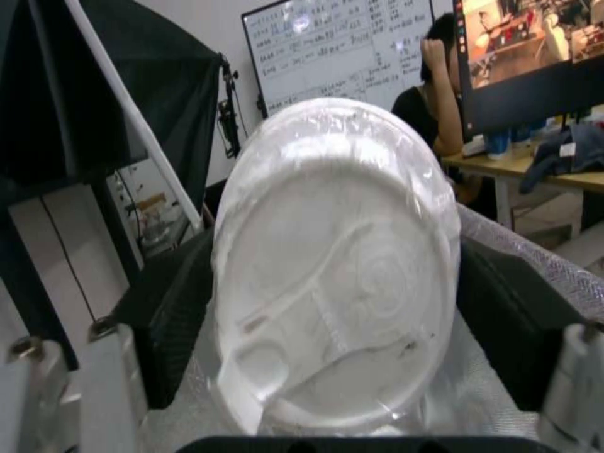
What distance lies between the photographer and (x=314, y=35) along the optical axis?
7.518ft

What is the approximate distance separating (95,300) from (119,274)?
18.6 centimetres

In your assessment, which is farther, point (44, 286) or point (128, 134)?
point (128, 134)

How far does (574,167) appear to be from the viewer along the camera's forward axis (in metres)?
0.862

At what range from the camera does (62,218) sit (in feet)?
2.783

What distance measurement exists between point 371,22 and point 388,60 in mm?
260

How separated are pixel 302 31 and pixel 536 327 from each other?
2.451 metres

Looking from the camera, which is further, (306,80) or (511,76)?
(306,80)

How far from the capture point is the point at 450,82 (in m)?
1.330

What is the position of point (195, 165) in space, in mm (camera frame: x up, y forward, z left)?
(164, 1126, 398)

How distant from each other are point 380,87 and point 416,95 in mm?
1022

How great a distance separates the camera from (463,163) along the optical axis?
1260 millimetres

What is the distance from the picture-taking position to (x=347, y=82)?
240.3 centimetres

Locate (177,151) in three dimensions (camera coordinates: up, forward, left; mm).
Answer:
(196, 1087, 448)

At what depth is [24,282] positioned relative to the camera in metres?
0.653

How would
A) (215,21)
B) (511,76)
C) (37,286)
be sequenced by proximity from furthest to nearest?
(215,21)
(511,76)
(37,286)

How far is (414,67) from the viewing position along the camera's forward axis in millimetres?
2518

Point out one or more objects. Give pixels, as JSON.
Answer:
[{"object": "white lid", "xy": [333, 251]}]
